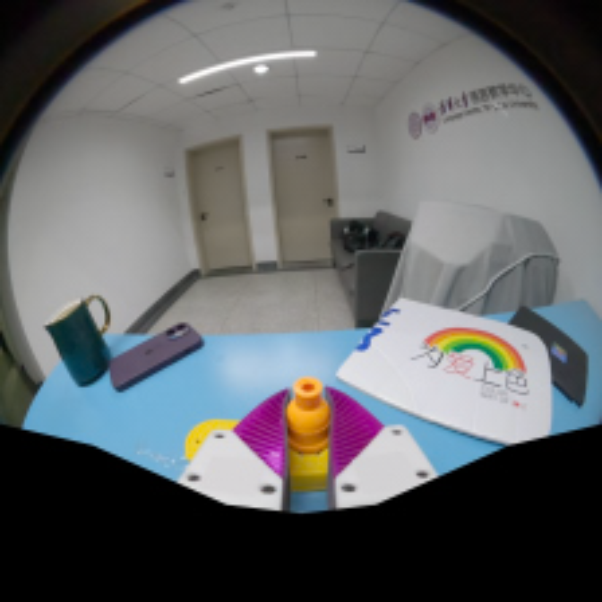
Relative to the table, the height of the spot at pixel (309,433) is 2.5 inches.
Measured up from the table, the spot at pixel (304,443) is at 1.9 inches.
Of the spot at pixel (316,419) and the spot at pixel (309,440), the spot at pixel (309,440) is lower.
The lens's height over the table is 7.7 inches.
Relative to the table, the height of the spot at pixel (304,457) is 1.3 inches.
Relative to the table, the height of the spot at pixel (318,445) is 1.8 inches.
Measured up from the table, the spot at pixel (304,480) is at 1.0 inches.
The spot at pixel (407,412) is 0.0 inches above the table.
